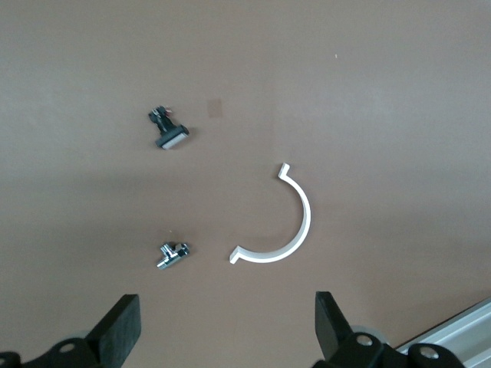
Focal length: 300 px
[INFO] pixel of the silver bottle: Silver bottle not found.
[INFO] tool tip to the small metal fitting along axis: 337 mm.
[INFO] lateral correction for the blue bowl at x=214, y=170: Not in view.
